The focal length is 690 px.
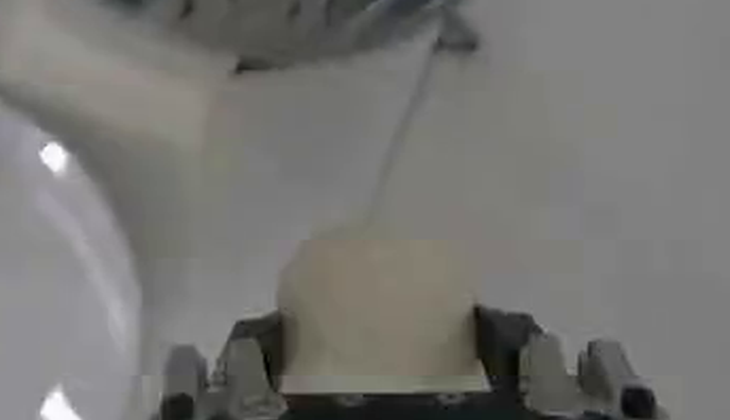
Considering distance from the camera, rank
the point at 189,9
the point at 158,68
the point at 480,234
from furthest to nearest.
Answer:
the point at 480,234, the point at 189,9, the point at 158,68

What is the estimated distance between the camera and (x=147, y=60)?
0.830 ft

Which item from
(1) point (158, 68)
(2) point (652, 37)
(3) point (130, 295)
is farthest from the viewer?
(2) point (652, 37)

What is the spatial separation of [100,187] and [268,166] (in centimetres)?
11.7

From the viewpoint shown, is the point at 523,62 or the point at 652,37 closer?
the point at 523,62

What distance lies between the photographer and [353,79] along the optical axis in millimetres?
526

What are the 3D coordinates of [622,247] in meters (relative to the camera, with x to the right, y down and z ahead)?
(0.258, 0.036, 0.703)

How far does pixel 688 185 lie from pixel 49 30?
0.69 metres

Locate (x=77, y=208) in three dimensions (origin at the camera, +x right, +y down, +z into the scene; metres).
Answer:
(-0.172, -0.001, 0.411)

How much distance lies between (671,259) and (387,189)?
1.207 feet

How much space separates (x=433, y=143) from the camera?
1.875 ft

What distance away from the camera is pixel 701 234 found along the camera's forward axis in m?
0.76

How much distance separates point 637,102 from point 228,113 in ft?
1.41

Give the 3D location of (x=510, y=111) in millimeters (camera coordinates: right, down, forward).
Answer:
(128, -88, 611)

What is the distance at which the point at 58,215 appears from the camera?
410mm

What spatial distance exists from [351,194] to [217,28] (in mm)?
235

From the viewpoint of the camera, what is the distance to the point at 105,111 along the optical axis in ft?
0.83

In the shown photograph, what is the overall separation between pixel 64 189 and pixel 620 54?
1.727 feet

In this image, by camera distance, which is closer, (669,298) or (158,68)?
(158,68)

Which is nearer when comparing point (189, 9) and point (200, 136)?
point (200, 136)

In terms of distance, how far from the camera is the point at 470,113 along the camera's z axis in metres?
0.59

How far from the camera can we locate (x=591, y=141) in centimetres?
66.7

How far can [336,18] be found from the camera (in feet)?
1.16
